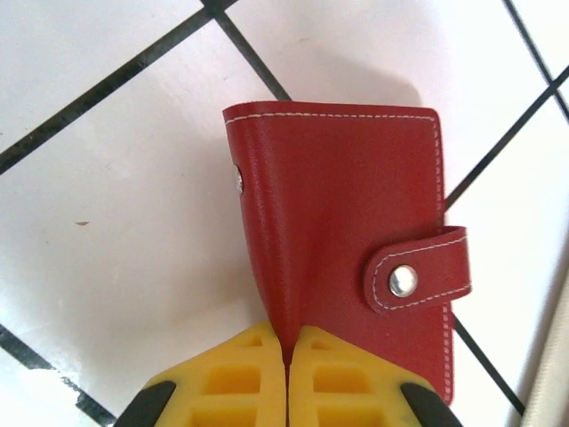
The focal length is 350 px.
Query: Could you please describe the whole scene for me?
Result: A red wallet-like case with pale stitching and a strap closed by a silver snap is on a floor of white tiles with dark grout lines. Yellow gripper fingers reach in from the bottom of the view and meet at the case's left side. Part of a pale, beige object is visible along the right edge.
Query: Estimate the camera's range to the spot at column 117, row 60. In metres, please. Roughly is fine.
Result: 0.09 m from the camera.
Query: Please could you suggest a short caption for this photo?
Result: Yellow gripper at a red wallet
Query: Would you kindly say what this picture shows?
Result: The picture shows yellow gripper fingers at a red, snap-closed wallet or card holder on a white tiled surface.
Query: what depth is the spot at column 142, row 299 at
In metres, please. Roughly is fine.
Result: Its depth is about 0.10 m.
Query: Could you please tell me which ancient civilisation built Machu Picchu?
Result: The Inca
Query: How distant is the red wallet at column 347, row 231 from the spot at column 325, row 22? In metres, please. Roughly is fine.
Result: About 0.07 m apart.
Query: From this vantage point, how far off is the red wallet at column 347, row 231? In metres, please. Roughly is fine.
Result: It's about 0.10 m away.
